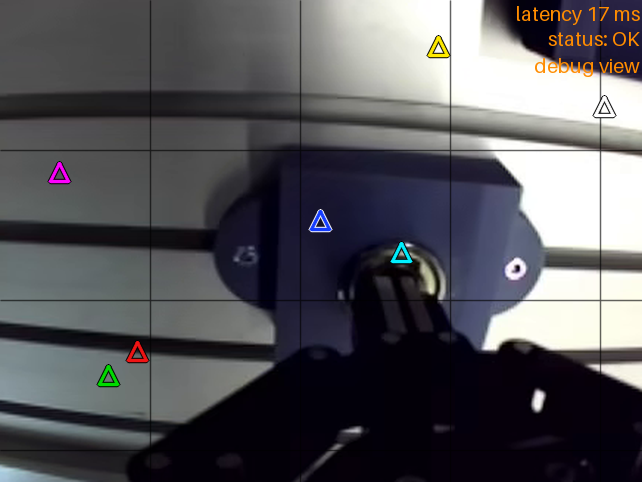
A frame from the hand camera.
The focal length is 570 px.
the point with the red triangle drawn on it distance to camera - 0.225 m
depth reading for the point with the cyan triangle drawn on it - 0.174 m
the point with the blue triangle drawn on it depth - 0.171 m
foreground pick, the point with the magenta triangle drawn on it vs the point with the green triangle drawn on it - The point with the magenta triangle drawn on it
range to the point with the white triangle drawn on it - 0.179 m
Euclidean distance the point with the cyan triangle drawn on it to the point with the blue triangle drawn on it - 0.027 m
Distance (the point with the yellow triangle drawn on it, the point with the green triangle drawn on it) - 0.187 m
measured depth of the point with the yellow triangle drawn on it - 0.170 m
